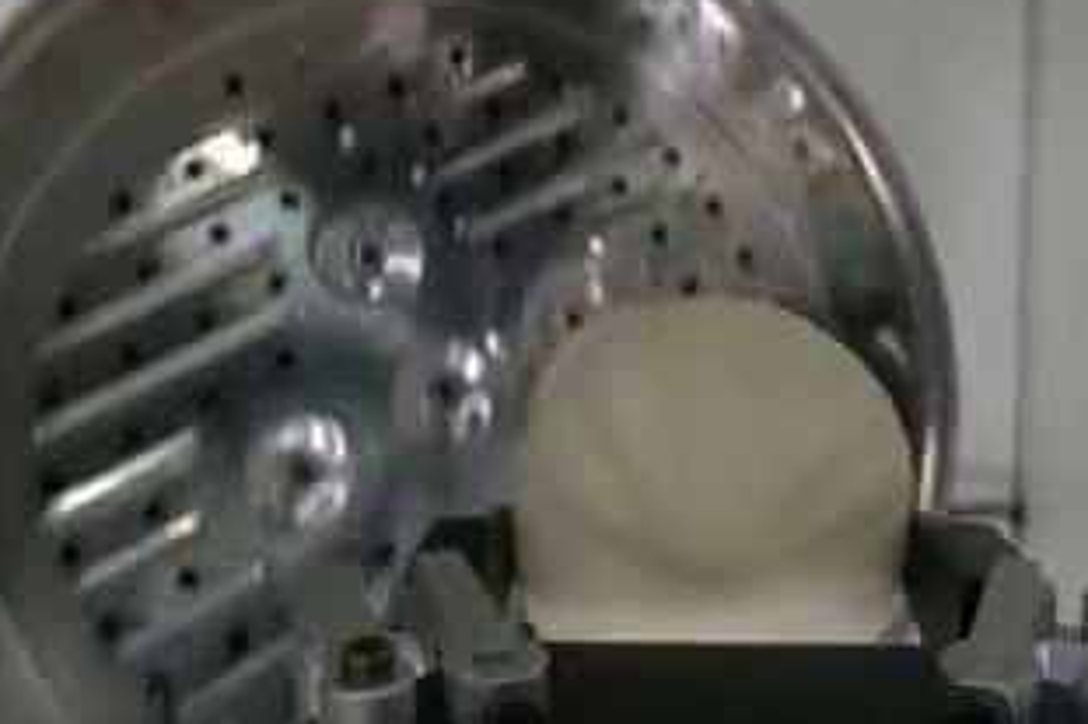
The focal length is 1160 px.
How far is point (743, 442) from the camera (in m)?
0.225
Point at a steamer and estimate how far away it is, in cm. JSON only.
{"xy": [190, 365], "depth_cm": 36.2}
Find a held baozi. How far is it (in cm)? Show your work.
Pixel: (701, 463)
Edge pixels: (527, 467), (911, 472)
Apparent size = √((911 - 527)² + (472 - 467)²) = 384 px
True size ≈ 7.6 cm
Distance from the camera = focal length × true size / apparent size = 1160 × 7.6 / 384 = 23.0 cm
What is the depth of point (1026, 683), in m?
0.151
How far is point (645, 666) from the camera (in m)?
0.163
